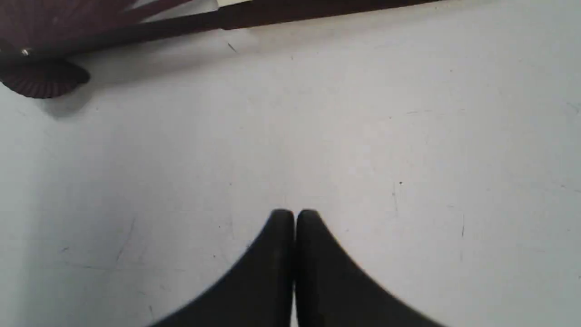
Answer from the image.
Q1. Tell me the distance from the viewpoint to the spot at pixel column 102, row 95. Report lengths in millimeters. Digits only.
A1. 267

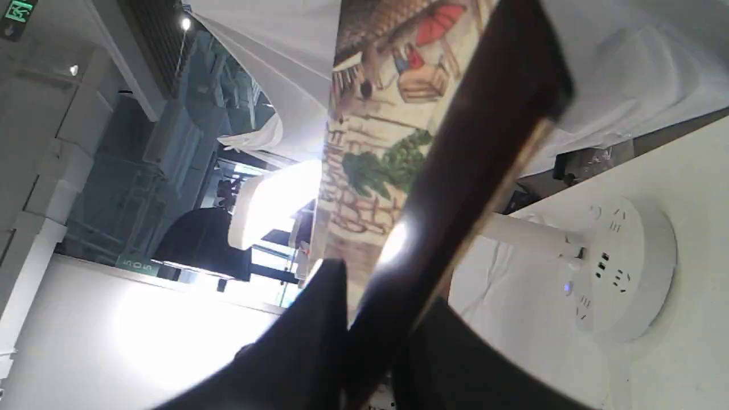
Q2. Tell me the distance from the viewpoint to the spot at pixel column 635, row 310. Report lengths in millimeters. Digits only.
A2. 454

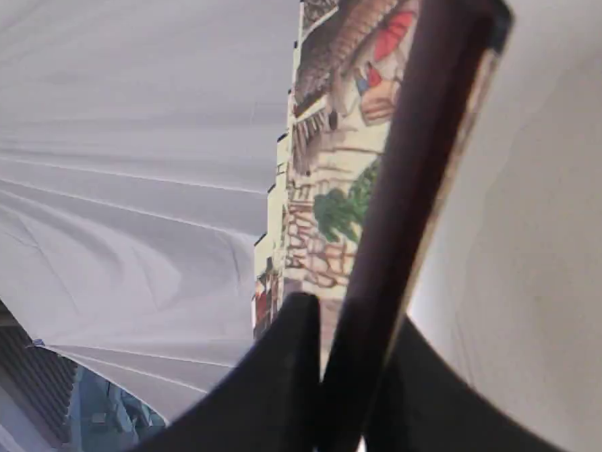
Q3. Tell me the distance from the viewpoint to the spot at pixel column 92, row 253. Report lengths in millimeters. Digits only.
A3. 1797

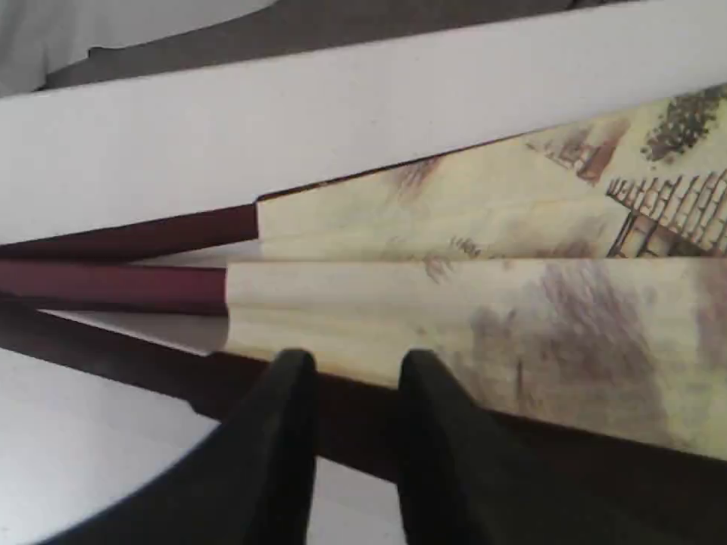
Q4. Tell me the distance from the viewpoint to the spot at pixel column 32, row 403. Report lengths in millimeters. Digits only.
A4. 178

